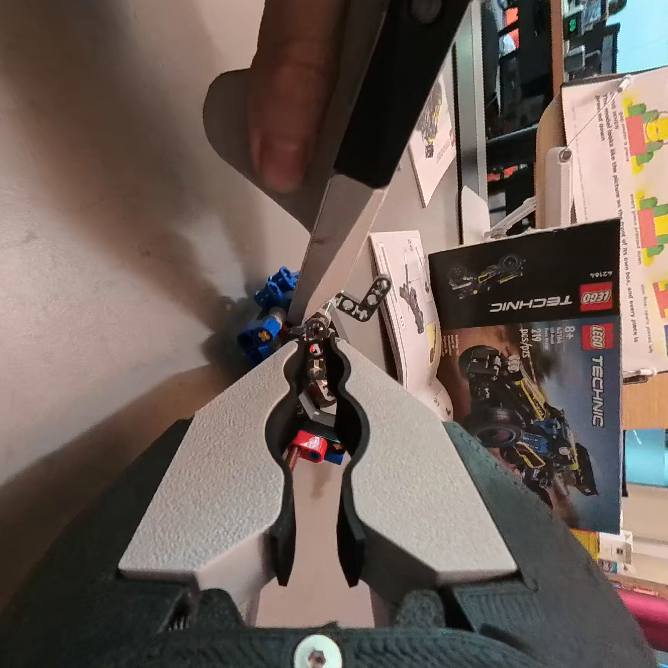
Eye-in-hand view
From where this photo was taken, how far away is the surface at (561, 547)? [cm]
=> Roughly 6.5 centimeters.
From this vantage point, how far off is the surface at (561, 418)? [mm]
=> Roughly 343 millimeters.
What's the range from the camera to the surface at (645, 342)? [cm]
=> Roughly 41.9 centimeters.
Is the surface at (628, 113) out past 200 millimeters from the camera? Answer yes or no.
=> Yes.
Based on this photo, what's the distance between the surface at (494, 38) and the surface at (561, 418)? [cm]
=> Roughly 251.2 centimeters.
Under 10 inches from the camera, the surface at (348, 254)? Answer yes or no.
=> Yes.
